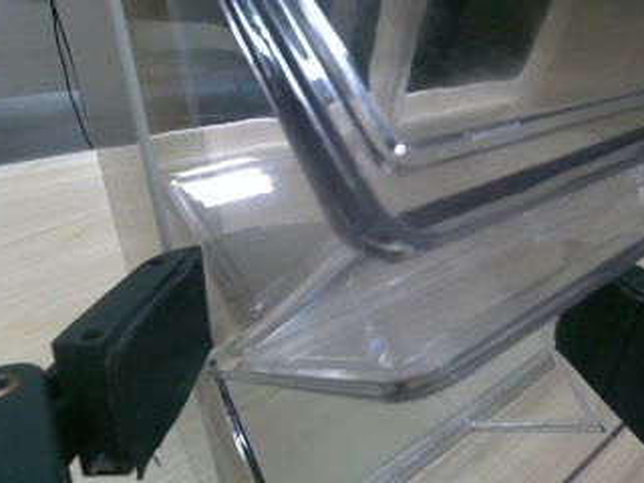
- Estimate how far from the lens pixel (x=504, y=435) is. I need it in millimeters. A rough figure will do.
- Depth: 240 millimetres.
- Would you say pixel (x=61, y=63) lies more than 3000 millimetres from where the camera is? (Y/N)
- N
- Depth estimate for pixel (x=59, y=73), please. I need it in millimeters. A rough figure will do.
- The camera is 1258 millimetres from pixel (x=59, y=73).
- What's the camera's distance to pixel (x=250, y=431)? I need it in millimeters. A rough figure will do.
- 227 millimetres, roughly.
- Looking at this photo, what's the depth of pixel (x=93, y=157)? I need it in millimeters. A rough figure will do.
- Approximately 395 millimetres.
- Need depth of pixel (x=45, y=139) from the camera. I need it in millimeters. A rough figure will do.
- Estimated at 1366 millimetres.
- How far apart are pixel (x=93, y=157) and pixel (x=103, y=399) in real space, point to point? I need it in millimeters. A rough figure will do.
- Estimated: 384 millimetres.
